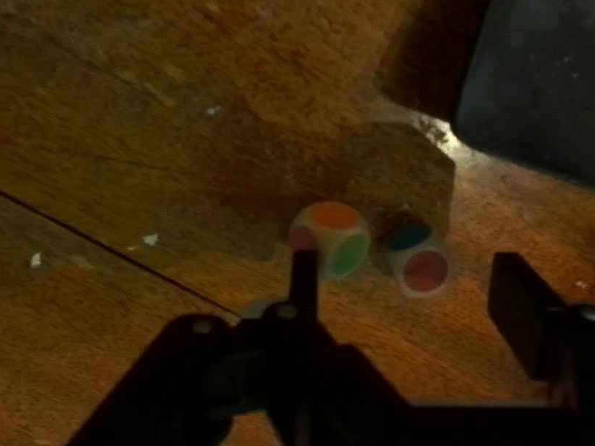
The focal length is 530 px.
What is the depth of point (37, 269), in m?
0.18
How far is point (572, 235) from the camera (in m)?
0.20
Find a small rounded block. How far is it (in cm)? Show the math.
Pixel: (328, 232)
Opposite edges: (303, 209), (360, 265)
Span in the image = sqrt((360 - 303)^2 + (265 - 209)^2) = 80 px
Physical span: about 2.7 cm
Depth = focal length * physical span / span in the image = 530 * 2.7 / 80 = 17.9 cm
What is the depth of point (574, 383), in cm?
9.3
